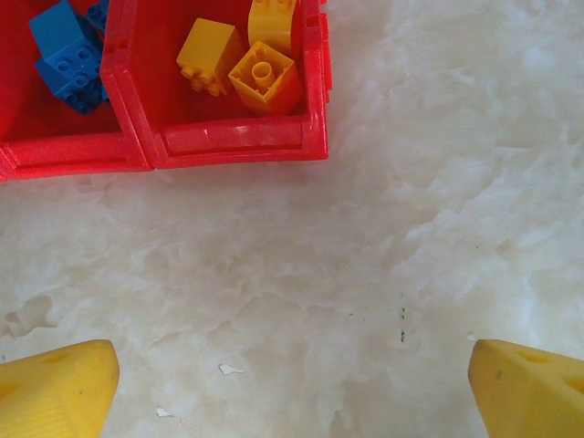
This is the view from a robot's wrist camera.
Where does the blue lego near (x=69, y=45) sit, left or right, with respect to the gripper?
left
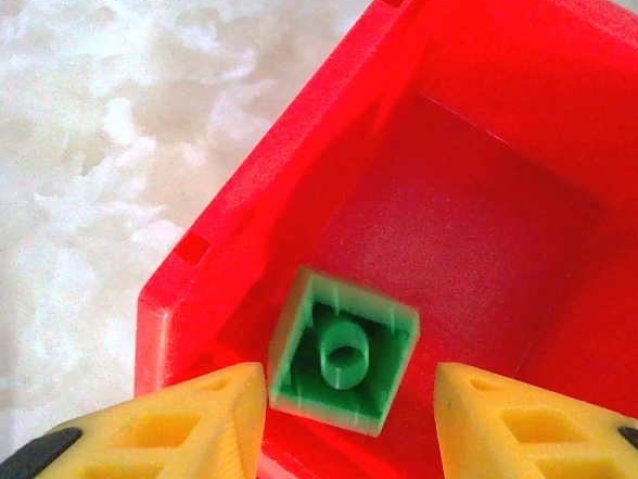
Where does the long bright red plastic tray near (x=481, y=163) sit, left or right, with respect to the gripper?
right
